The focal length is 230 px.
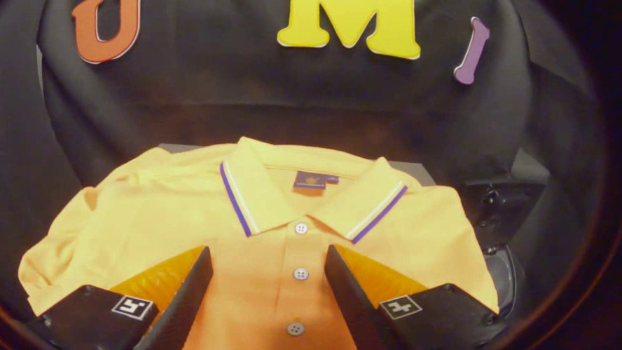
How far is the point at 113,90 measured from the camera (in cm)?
47.8

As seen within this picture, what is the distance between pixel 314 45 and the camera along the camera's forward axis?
0.474 m

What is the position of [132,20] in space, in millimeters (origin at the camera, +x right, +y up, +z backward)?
(-482, 510, -325)

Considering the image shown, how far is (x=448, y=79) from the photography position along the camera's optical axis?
0.542m

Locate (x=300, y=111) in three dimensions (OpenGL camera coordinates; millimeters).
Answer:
(-27, 204, -609)

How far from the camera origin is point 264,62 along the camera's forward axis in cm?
50.0

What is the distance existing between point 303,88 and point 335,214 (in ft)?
1.597

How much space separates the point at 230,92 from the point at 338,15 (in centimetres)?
38.2

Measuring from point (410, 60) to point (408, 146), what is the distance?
0.321 metres

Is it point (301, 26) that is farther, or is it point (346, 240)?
point (301, 26)

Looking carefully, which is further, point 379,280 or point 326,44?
point 326,44

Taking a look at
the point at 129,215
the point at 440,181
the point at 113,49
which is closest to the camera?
the point at 129,215

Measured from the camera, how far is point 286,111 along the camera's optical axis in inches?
23.94

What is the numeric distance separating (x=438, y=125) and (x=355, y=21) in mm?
456

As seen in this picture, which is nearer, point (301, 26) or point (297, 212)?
point (297, 212)

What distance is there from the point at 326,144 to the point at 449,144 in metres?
0.470

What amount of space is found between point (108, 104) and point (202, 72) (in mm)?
418

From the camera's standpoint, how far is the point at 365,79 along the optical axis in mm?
548

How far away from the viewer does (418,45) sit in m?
0.449

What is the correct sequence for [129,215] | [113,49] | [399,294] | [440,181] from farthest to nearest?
[440,181] > [113,49] > [129,215] > [399,294]

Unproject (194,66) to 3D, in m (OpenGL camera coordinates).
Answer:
(-0.304, 0.339, -0.483)

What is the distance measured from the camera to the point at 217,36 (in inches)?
16.95

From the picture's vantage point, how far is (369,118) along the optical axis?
63.3cm
